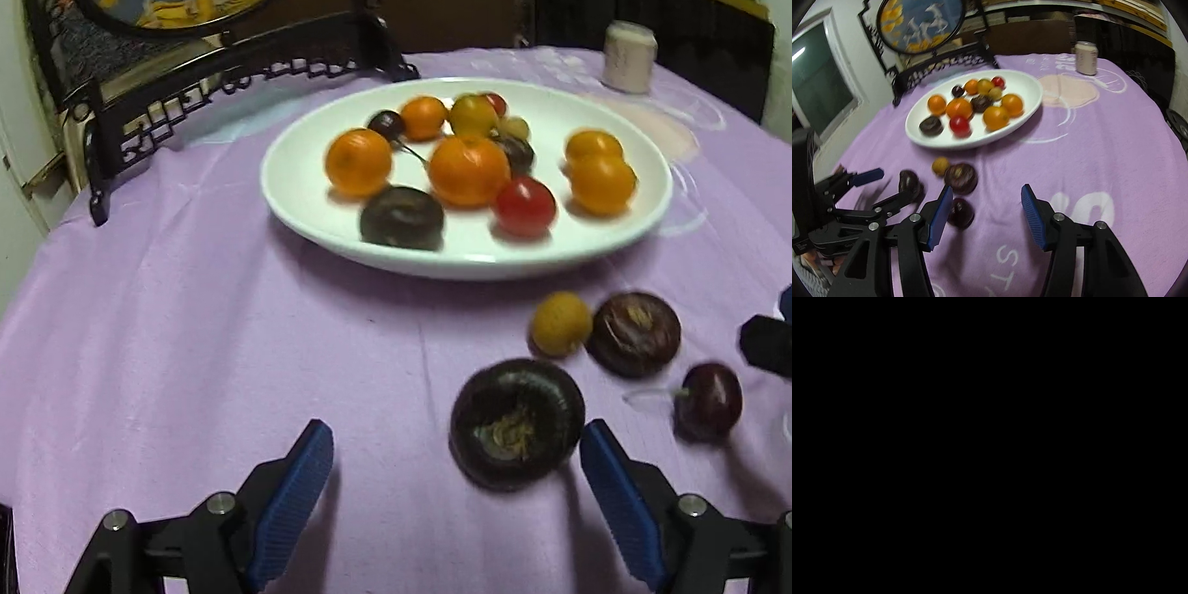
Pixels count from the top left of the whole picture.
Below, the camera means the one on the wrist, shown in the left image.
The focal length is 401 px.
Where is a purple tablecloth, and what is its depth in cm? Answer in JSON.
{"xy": [193, 361], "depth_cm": 15.9}
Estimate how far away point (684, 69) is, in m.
1.356
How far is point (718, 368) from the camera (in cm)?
13.1
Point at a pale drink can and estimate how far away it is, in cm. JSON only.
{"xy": [629, 57], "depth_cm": 37.0}
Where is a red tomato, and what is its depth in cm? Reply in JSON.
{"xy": [523, 205], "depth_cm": 18.2}
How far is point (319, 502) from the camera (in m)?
0.123
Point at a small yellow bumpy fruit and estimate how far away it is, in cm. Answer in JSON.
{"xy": [560, 323], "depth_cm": 15.1}
